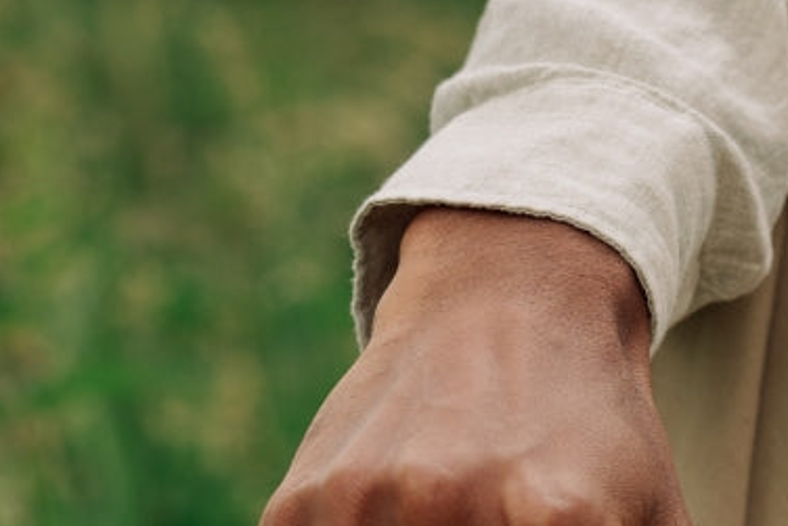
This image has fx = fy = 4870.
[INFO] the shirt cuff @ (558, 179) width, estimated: 0.3 ft
